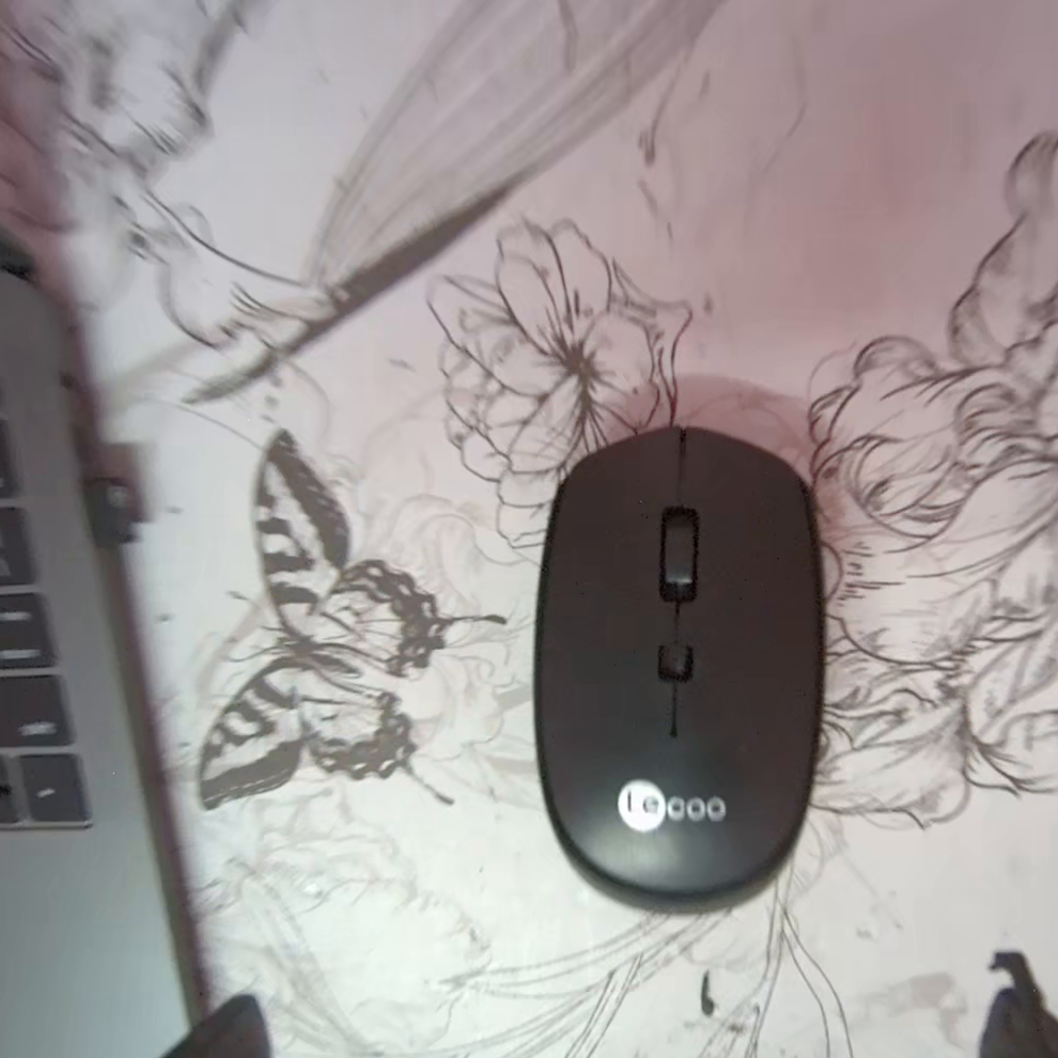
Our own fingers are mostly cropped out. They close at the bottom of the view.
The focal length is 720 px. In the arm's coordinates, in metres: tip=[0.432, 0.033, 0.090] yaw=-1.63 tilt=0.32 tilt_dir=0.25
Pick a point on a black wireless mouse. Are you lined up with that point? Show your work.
Black wireless mouse: pixel (679, 638)
Going straight down, the gripper lands at: (652, 858)
Error right in the image: about 0.005 m
Error up in the image: about 0.041 m
Image right, in the arm's axes = (cos(yaw), sin(yaw)) = (cos(-1.63), sin(-1.63)) = (-0.059, -0.998)
Image up, in the arm's axes = (-sin(yaw), cos(yaw)) = (0.998, -0.059)
Move = error right * image right + error up * image up = 0.005 * (-0.059, -0.998) + 0.041 * (0.998, -0.059) = (0.041, -0.007) m
New position = tip + move = (0.432, 0.033) + (0.041, -0.007) = (0.473, 0.026) m
Length of the move = sqrt(0.041^2 + (-0.007)^2) = 0.042 m
Lined up (within 0.02 m)? 0.042 >= 0.02, so no
